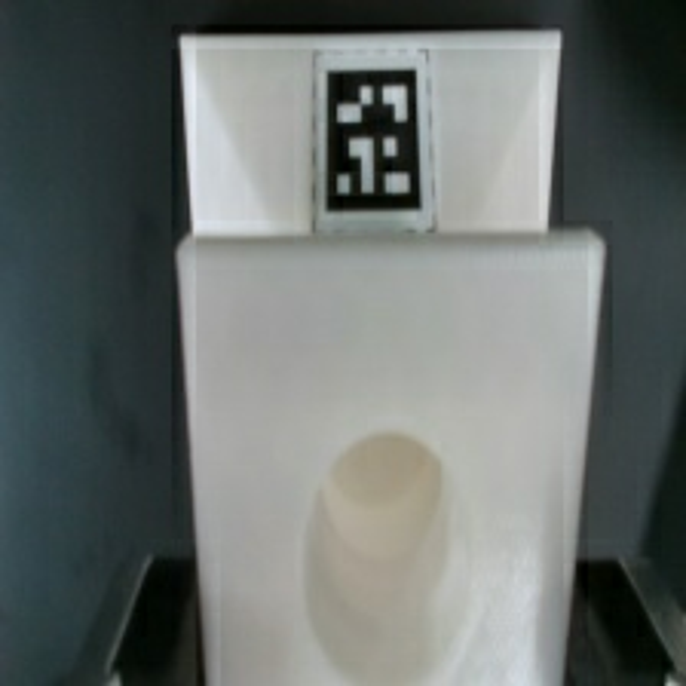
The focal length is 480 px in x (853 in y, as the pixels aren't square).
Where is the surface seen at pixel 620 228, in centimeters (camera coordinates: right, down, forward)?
(7.1, -1.6, 12.6)

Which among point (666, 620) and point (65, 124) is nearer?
point (666, 620)

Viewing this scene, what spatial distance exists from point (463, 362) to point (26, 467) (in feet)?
0.43

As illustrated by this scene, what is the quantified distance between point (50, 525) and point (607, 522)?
162mm

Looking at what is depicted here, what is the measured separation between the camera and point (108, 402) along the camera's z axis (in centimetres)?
13.3

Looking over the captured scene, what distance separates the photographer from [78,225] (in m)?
0.12

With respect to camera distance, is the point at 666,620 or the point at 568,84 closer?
the point at 666,620

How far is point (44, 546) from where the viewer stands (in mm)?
141

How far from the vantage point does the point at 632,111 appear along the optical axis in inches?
4.78

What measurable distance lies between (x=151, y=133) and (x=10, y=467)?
2.73 inches

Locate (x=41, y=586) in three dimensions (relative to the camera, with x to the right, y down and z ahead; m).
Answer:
(-0.091, 0.042, 0.144)

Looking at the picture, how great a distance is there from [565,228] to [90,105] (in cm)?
12.1

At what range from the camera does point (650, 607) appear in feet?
0.23

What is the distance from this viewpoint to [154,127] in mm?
121

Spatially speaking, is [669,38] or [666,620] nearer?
[666,620]

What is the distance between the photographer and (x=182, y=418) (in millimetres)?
134

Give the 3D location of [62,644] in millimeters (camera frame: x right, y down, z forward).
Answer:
(-87, 53, 148)

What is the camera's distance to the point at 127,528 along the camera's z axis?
141mm

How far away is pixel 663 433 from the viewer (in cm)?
13.7

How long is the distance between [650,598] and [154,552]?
12.4cm

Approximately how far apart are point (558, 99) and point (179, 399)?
10.9cm
